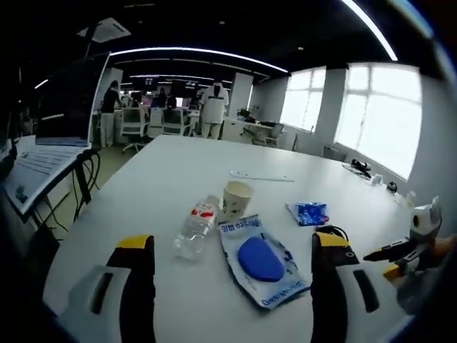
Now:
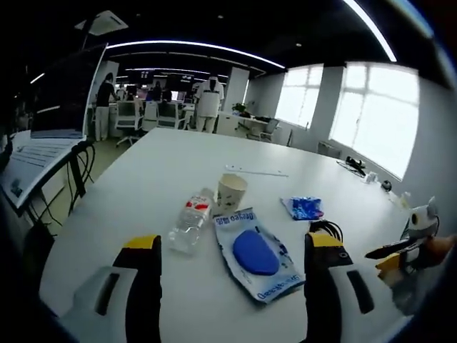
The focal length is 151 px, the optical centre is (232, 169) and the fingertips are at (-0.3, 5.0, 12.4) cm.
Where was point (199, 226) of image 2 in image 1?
[205, 233]
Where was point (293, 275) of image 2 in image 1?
[297, 281]
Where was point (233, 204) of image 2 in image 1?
[239, 211]
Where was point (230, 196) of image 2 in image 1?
[235, 203]
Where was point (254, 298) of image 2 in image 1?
[258, 304]
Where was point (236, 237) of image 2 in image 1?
[242, 244]
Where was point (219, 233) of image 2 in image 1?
[224, 240]
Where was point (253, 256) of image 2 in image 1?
[258, 262]
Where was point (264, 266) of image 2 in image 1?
[269, 273]
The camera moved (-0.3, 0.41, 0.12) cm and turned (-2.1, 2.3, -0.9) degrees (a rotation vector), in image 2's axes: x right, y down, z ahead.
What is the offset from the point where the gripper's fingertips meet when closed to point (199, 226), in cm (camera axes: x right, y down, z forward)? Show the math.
Same point in image 1: (205, 233)
Lens distortion: small
With the camera's turn undone = (205, 233) rotated by (2.1, -2.3, 0.9) degrees = (198, 227)
Shift in x = 198 − 199 = -1 px, too small to triangulate
Estimated depth ≈ 24.7 cm
Right of the camera ≈ -5.8 cm
Down from the camera ≈ 9.9 cm
Offset = (right, down, depth) − fingertips = (-5.8, 9.9, 24.7) − (-0.3, 5.0, 12.4) = (-5.5, 4.9, 12.3) cm
Between the fingers? no
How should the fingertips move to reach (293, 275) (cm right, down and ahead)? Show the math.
Same point in image 1: (297, 281)
Lens distortion: too large to triangulate
Estimated depth ≈ 20.4 cm
Right of the camera ≈ 10.7 cm
Down from the camera ≈ 18.9 cm
Offset = (right, down, depth) − fingertips = (10.7, 18.9, 20.4) − (-0.3, 5.0, 12.4) = (11.0, 13.9, 8.0) cm
Between the fingers? no
